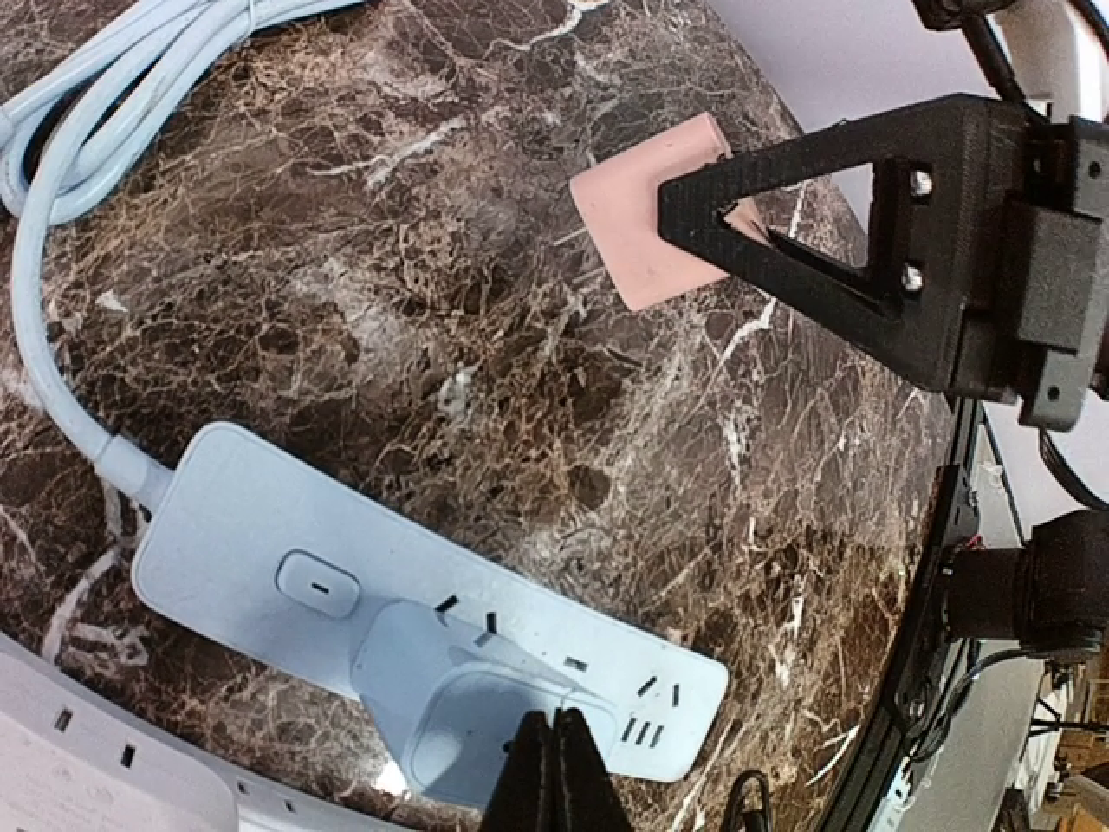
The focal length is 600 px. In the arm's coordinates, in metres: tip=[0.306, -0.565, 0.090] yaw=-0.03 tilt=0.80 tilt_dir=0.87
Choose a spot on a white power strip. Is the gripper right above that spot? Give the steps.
White power strip: pixel (82, 763)
Spot straight below the gripper: (408, 654)
Gap right in the picture ≈ -0.079 m
Gap up in the picture ≈ -0.004 m
Picture right, in the arm's axes = (cos(yaw), sin(yaw)) = (cos(-0.03), sin(-0.03)) = (1.000, -0.030)
Picture up, in the arm's axes = (-sin(yaw), cos(yaw)) = (0.030, 1.000)
Move = gap right × picture right + gap up × picture up = -0.079 × (1.000, -0.030) + (-0.004) × (0.030, 1.000) = (-0.079, -0.002) m
Target = tip + move = (0.306, -0.565) + (-0.079, -0.002) = (0.227, -0.567) m
Length of the move = √((-0.079)² + (-0.002)²) = 0.079 m
Lined up (within 0.02 m)? 0.079 ≥ 0.02, so no
